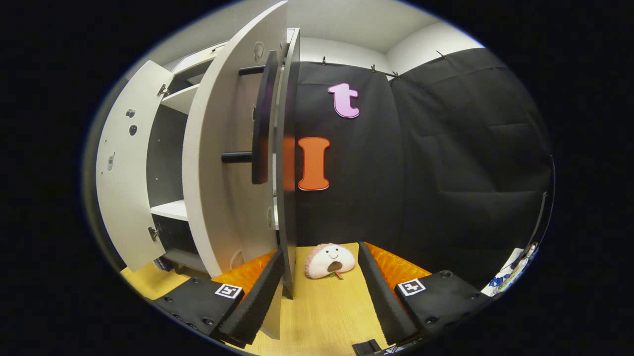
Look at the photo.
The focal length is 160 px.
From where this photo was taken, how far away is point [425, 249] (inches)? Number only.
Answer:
29.3
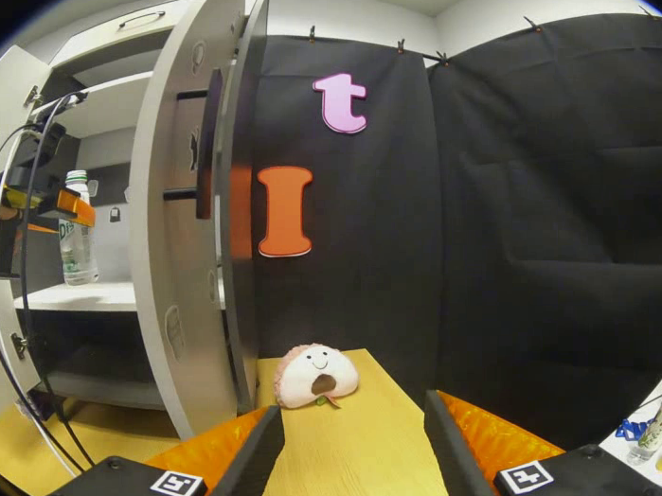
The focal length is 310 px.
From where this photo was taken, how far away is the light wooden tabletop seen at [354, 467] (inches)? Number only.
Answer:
17.3
